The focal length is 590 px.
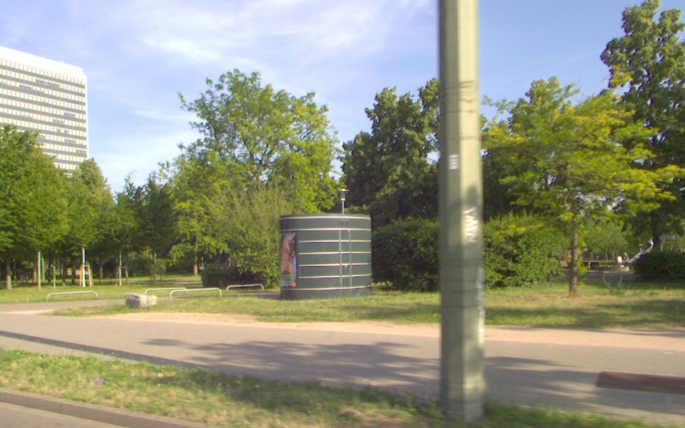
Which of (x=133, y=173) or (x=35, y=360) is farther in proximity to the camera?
(x=133, y=173)

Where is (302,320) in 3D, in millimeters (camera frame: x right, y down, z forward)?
(-911, 2308, 13032)

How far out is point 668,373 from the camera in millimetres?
7202

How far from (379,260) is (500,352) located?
14.8m

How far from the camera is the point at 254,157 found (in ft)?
117

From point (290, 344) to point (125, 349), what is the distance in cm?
276

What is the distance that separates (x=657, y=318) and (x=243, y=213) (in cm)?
1893

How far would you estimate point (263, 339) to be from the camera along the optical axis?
10.2 m

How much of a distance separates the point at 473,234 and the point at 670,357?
4.52 metres

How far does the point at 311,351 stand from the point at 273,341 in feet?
4.12

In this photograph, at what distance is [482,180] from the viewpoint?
18.4 ft

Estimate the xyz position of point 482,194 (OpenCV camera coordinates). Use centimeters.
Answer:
(129, -16, 563)

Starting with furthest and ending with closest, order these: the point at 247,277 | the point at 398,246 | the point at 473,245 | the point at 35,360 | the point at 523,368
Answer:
the point at 247,277, the point at 398,246, the point at 35,360, the point at 523,368, the point at 473,245

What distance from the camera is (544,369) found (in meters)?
7.54

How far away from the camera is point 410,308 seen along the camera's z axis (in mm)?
15403

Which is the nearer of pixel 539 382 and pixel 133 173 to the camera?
pixel 539 382

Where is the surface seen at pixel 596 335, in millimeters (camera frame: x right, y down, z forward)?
(4468, 2073, 10673)

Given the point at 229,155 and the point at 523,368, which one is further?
the point at 229,155

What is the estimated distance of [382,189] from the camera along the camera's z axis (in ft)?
153

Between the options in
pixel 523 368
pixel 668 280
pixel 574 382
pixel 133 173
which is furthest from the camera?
pixel 133 173

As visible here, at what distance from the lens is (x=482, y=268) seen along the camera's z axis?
18.0ft

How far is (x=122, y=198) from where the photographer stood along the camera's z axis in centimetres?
3733

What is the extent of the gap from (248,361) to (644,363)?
5.27m
